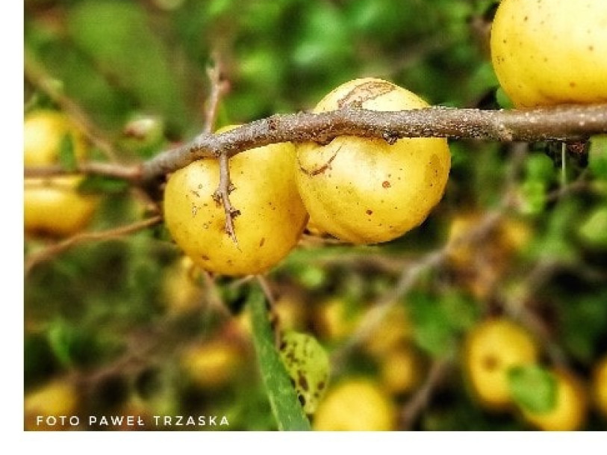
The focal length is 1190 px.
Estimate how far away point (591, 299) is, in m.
0.380
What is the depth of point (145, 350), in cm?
36.8
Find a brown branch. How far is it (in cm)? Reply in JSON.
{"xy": [432, 124], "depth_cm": 23.4}
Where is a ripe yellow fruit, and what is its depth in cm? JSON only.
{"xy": [598, 36], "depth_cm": 22.7}
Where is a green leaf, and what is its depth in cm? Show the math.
Position in the image: (275, 370)
Edge pixels: (252, 293), (293, 430)
Size in the image = √((293 − 252)² + (430 − 293)²) = 143 px
Real size ≈ 3.5 cm
Distance from the camera = focal length × real size / size in the image = 1190 × 3.5 / 143 = 29.1 cm
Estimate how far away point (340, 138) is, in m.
0.250
